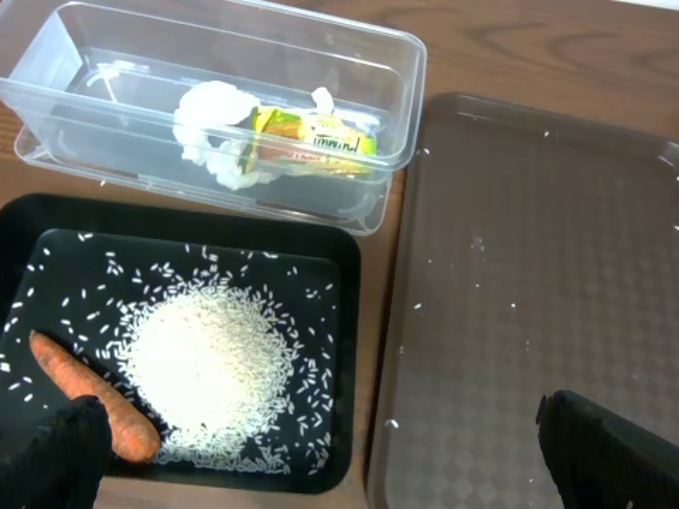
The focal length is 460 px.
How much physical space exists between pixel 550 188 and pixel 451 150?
0.331ft

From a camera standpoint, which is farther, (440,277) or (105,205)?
(440,277)

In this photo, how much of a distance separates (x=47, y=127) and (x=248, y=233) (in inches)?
7.08

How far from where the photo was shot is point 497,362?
36.8 centimetres

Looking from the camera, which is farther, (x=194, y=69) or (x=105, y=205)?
(x=194, y=69)

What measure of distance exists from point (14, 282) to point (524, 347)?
40.5 centimetres

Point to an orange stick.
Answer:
(109, 405)

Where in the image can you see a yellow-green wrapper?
[317,142]

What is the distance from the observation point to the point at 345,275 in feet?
1.233

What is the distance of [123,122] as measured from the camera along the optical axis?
0.327 m

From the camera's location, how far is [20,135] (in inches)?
15.80

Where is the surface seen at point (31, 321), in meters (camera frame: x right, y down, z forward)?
(-0.232, 0.051, 0.334)

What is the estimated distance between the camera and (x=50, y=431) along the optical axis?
0.242ft

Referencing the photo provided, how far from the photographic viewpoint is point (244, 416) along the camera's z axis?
327mm

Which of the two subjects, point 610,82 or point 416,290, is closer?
point 416,290

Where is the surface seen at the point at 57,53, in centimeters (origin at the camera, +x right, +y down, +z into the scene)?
(-24.8, -17.7, 39.1)

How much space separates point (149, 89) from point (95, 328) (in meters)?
0.237

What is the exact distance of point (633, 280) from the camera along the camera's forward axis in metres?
0.416

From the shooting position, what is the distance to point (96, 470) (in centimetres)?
8.9
